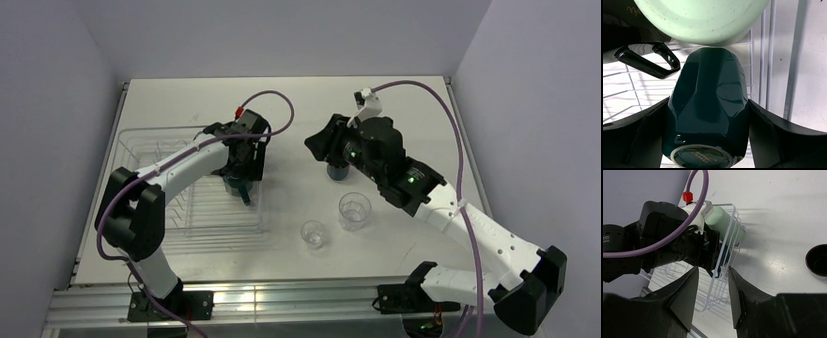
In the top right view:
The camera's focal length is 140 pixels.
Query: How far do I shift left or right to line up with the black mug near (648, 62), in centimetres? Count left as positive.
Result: +5.5
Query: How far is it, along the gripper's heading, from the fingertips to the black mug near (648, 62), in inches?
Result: 0.5
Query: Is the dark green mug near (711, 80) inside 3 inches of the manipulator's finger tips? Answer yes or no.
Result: yes
